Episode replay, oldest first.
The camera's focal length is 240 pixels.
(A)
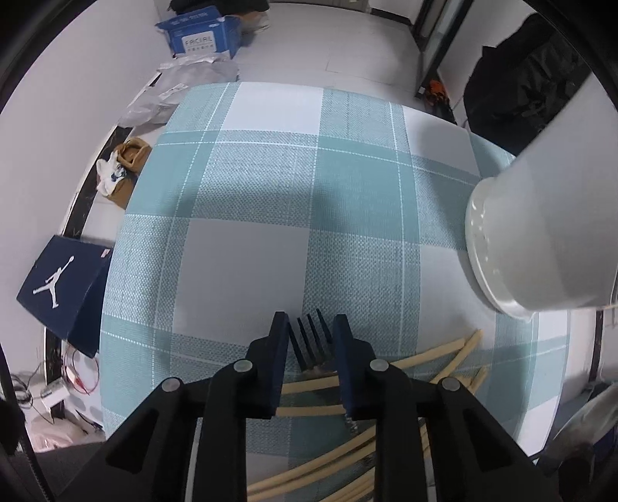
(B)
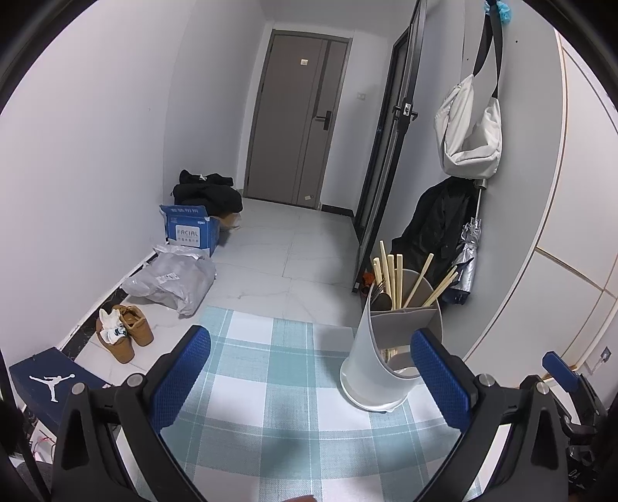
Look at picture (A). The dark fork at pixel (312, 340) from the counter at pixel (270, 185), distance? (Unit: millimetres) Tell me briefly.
Close to 95 mm.
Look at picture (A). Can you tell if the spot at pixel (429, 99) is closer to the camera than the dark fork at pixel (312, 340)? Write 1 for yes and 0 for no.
0
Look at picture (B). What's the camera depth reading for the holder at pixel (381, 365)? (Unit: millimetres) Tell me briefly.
Somewhere near 235 mm.
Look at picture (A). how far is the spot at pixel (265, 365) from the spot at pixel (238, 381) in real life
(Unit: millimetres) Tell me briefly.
Just about 14 mm.
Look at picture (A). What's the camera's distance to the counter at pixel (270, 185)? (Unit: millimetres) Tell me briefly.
Depth: 143 mm.
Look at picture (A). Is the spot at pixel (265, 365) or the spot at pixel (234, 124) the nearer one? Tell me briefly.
I'd say the spot at pixel (265, 365).
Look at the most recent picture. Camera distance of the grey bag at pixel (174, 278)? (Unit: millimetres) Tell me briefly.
I'd estimate 894 mm.
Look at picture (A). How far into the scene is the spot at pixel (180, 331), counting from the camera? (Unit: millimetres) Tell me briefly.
Looks like 119 mm.
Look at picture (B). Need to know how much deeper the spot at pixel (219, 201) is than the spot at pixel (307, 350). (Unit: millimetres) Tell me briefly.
About 816 mm.
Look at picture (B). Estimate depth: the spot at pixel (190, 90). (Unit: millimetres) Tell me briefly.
Approximately 1012 mm.
